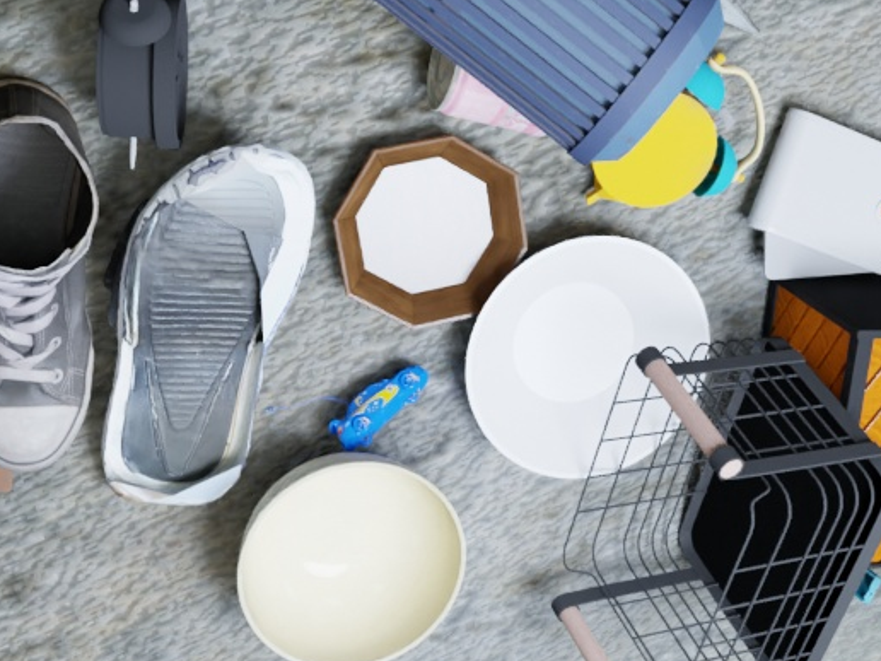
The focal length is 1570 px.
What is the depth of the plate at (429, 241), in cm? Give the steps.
Opposite edges: (334, 230), (526, 230)
Physical size parallel to the image plane ≈ 12.4 cm
Apparent size = 526 - 334 = 192 px
Depth = focal length × physical size / apparent size = 1570 × 12.4 / 192 = 101.4 cm
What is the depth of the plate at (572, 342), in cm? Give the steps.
Opposite edges: (468, 340), (711, 340)
Physical size parallel to the image plane ≈ 16.7 cm
Apparent size = 711 - 468 = 243 px
Depth = focal length × physical size / apparent size = 1570 × 16.7 / 243 = 107.9 cm
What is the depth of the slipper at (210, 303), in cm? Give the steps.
Opposite edges: (248, 145), (139, 501)
Physical size parallel to the image plane ≈ 23.1 cm
Apparent size = √((248 - 139)² + (501 - 145)²) = 372 px
Depth = focal length × physical size / apparent size = 1570 × 23.1 / 372 = 97.5 cm
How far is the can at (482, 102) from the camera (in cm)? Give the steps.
Opposite edges: (430, 52), (539, 136)
Physical size parallel to the image plane ≈ 8.6 cm
Apparent size = √((539 - 430)² + (136 - 52)²) = 138 px
Depth = focal length × physical size / apparent size = 1570 × 8.6 / 138 = 97.8 cm
